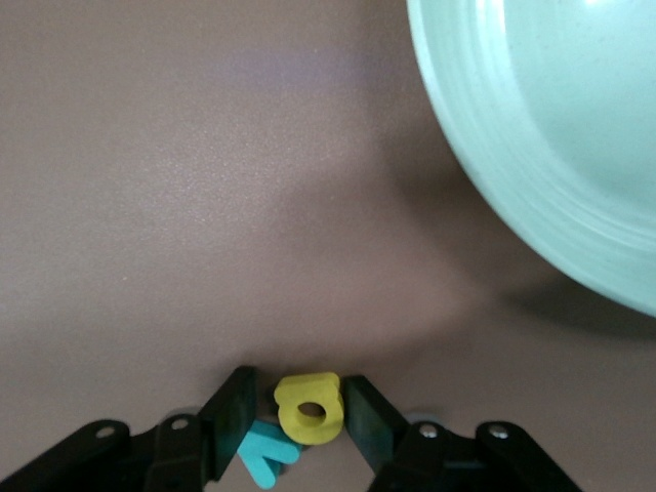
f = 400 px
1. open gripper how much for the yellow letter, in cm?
roughly 2.4 cm
